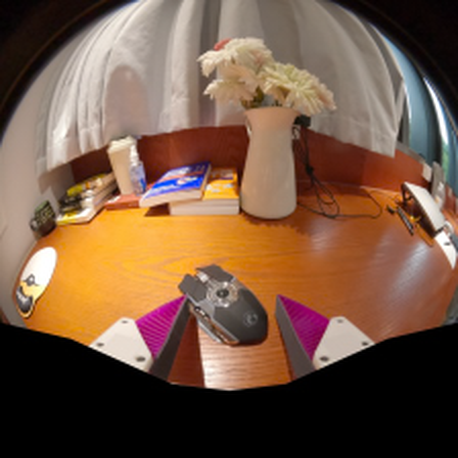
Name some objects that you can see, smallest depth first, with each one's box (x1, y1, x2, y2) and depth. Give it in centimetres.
black computer mouse: [178, 264, 268, 346], 16.8 cm
white flower: [260, 63, 335, 117], 17.1 cm
white flower: [204, 80, 254, 102], 23.4 cm
white vase: [241, 106, 301, 219], 33.3 cm
yellow book: [170, 168, 239, 215], 37.5 cm
white paper cup: [108, 137, 137, 194], 37.6 cm
clear plastic bottle: [129, 145, 147, 196], 38.6 cm
blue book: [139, 162, 211, 207], 39.0 cm
yellow book: [67, 172, 114, 196], 39.2 cm
red book: [104, 194, 141, 211], 42.1 cm
black cable: [292, 117, 382, 219], 44.1 cm

